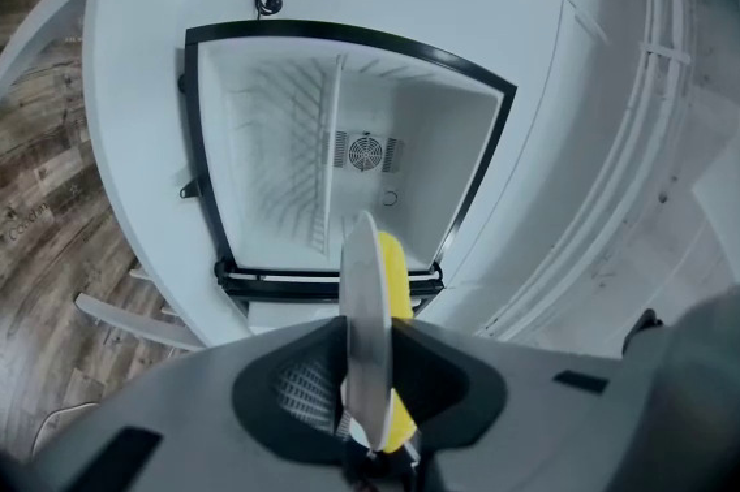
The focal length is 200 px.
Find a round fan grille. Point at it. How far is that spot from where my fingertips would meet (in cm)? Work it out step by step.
Where the fingertips would meet: at (385, 312), depth ≈ 11.0 cm
Round fan grille: at (365, 151), depth ≈ 45.2 cm
Forward = object depth − fingertip depth = 45.2 − 11.0 = 34.2 cm
Right of the fingertips ≈ -2.3 cm
Down from the fingertips ≈ -22.2 cm
Distance = √(forward² + right² + down²) = √(34.2² + (-2.3)² + (-22.2)²) = 40.8 cm
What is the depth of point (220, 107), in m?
0.214
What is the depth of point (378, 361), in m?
0.092
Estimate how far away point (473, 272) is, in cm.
170.0
